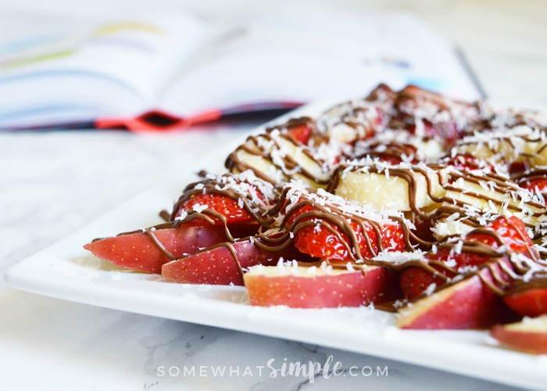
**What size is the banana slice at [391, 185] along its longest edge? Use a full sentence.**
The true length of the banana slice at [391, 185], not its pixel size, is 0.034 meters.

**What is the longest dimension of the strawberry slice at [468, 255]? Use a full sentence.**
Along its longest axis, the strawberry slice at [468, 255] measures 0.035 meters.

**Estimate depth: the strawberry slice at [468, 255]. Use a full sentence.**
Judging by eye, the strawberry slice at [468, 255] is 0.234 meters from the camera.

